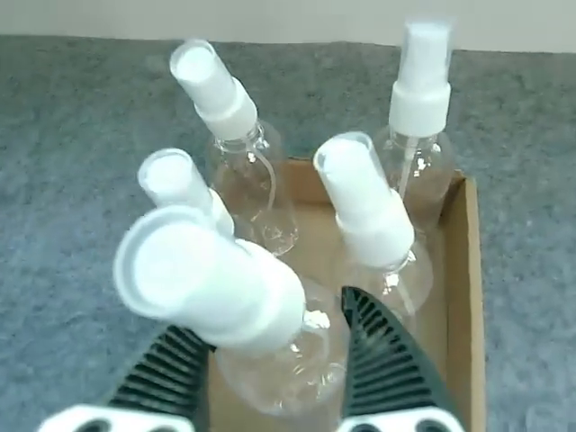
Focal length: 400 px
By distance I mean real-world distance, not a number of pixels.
Input: distance pixel (352, 280) and pixel (532, 368)
Output: 12.9 cm.
Input: Ranking the cardboard box at (463, 296) and pixel (512, 220) by distance from the camera, which comes out farther?
Output: Pixel (512, 220).
Input: Now determine: pixel (468, 310) or pixel (6, 103), which is farther from the camera?
Output: Pixel (6, 103).
Input: I'm trying to figure out if pixel (85, 272) or pixel (352, 280) is closer to the camera. Which?
Output: Pixel (352, 280).
Input: Please report the distance between the lens and pixel (532, 368).
Output: 21.2 cm.
Input: How far from the camera would you say pixel (307, 144) is?
Output: 31.1 cm.
Input: Between the cardboard box at (463, 296) and pixel (6, 103), what's the distance?
Output: 41.7 cm.
